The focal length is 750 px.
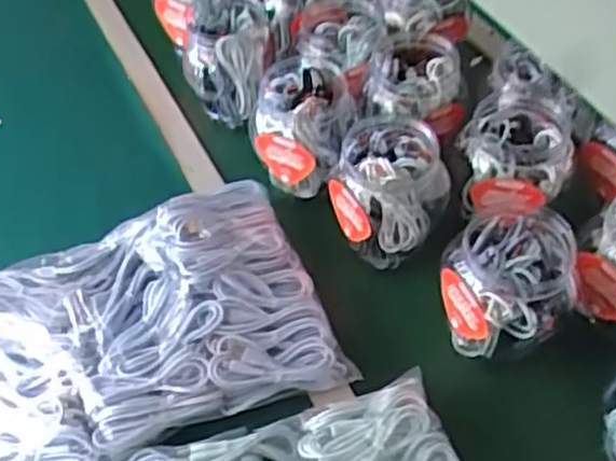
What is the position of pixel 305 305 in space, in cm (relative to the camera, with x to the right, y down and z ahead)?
(-0.2, 7.3, 72.6)

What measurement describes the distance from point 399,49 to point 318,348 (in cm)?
35.5

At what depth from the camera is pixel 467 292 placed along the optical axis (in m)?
0.68

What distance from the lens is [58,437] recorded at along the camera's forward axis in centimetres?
64.8

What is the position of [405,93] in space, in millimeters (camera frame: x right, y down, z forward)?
(104, -148, 807)

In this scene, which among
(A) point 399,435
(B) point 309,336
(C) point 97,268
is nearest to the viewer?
(A) point 399,435

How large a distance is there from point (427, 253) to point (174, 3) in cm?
46.2

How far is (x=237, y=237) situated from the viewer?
2.550 ft

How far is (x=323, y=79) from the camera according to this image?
82.7 centimetres

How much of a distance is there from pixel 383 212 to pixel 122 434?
31.7 centimetres

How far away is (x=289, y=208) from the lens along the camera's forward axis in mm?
871

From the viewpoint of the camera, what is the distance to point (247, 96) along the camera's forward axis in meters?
0.90

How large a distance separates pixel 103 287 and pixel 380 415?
1.050 feet

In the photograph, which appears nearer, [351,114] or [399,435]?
[399,435]

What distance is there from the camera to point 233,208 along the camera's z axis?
2.631 feet

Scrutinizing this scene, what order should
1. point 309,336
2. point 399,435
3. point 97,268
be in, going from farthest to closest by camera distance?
1. point 97,268
2. point 309,336
3. point 399,435

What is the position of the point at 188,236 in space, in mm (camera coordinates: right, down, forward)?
(-122, 6, 758)

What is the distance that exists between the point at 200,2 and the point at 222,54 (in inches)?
3.61

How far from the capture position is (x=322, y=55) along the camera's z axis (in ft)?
2.80

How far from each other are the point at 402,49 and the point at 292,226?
9.33 inches

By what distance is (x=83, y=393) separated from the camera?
65.7cm

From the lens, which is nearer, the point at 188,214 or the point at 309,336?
the point at 309,336

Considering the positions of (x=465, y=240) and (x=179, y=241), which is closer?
(x=465, y=240)
